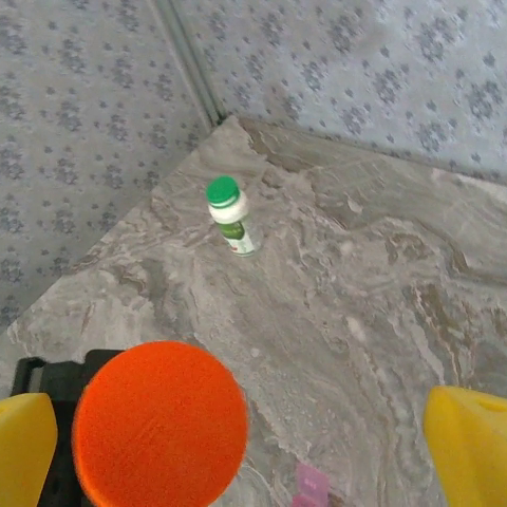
**Question:** Robot gripper question: is the white bottle more than 700 millimeters from the fingertips in a straight line? Reply YES or NO.
**Answer:** NO

**Question:** would moving the orange cap at pixel (160, 433) left put more distance between it and the gripper? Reply YES or NO.
**Answer:** YES

**Question:** For moving the orange cap at pixel (160, 433) to the white bottle, state the direction in the image: up or down.
**Answer:** up

**Question:** The white bottle stays put; to reach it, must the orange cap at pixel (160, 433) move farther from the camera or closer to it?
**Answer:** farther

